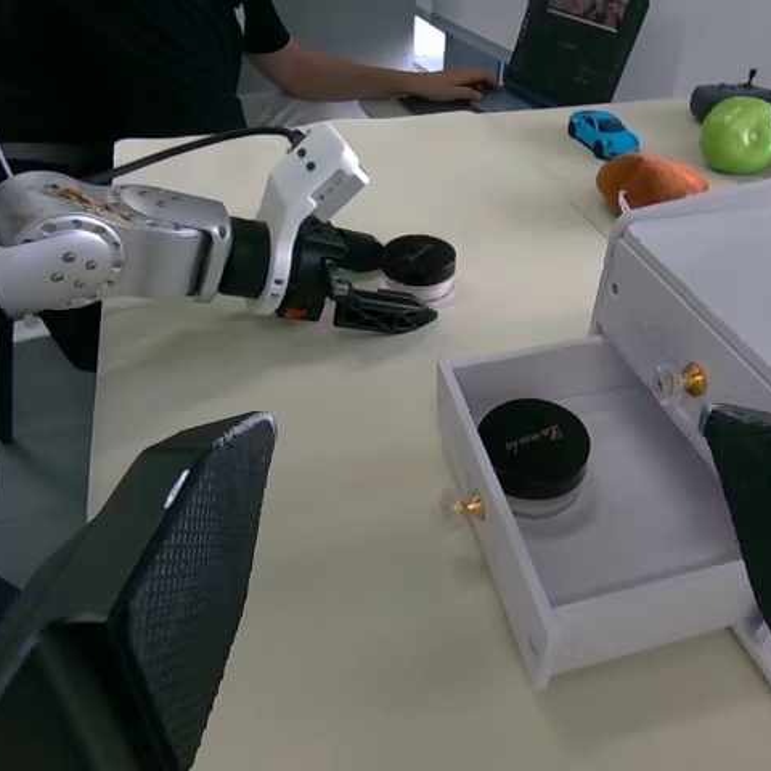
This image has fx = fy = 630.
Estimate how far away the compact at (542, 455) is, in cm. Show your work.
Physical size ≈ 5.7 cm
Opposite edges: (518, 400), (566, 507)
Apparent size = √((566 - 518)² + (507 - 400)²) = 117 px
Depth = focal length · physical size / apparent size = 630 · 5.7 / 117 = 30.7 cm
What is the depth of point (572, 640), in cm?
22.9
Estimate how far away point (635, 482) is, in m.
0.317
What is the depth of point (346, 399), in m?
0.376
